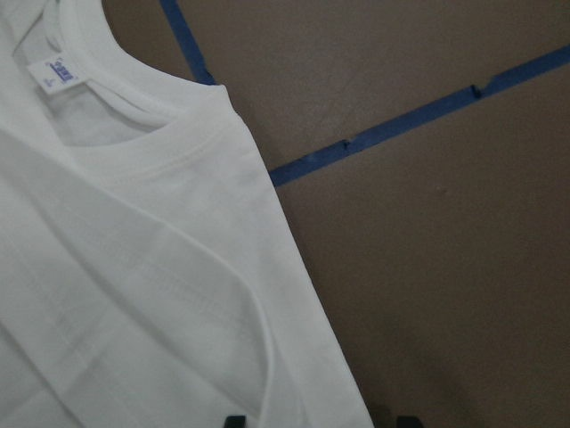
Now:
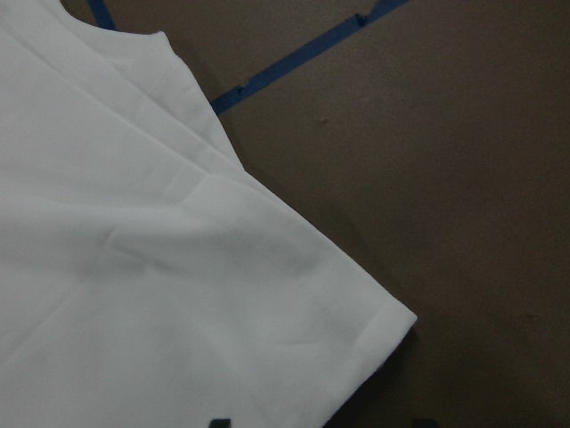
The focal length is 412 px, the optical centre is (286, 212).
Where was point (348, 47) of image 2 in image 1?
[464, 118]
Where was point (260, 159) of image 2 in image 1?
[369, 221]
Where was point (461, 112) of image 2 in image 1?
out of view
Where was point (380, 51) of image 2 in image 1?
[498, 127]
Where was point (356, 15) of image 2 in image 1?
[472, 86]
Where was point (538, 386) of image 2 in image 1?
out of view
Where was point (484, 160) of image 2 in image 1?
out of view
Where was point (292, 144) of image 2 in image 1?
[406, 211]
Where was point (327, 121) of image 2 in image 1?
[444, 191]
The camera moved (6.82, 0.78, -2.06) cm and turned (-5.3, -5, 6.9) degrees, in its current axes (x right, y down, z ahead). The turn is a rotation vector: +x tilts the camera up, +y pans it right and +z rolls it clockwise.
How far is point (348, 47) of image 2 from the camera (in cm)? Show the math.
In image 1: (464, 118)
Lens distortion: small
Corrected for the turn = (464, 118) rotated by (5.3, 5, -6.9) degrees = (498, 47)
Shift in x = 498 - 348 = 150 px
Pixels from centre = 498 - 286 = 212 px
Depth = (focal length * move right - pixels from centre * move ahead) / shift = (412 * 6.82 - 212 * (-2.06)) / 150 = (2809.84 - (-436.72)) / 150 = 3246.56 / 150 = 21.6 cm
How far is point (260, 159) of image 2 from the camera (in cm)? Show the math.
In image 1: (369, 221)
Lens distortion: small
Corrected for the turn = (369, 221) rotated by (5.3, 5, -6.9) degrees = (406, 170)
Shift in x = 406 - 260 = 146 px
Pixels from centre = 406 - 286 = 120 px
Depth = (focal length * move right - pixels from centre * move ahead) / shift = (412 * 6.82 - 120 * (-2.06)) / 146 = (2809.84 - (-247.2)) / 146 = 3057.04 / 146 = 20.9 cm
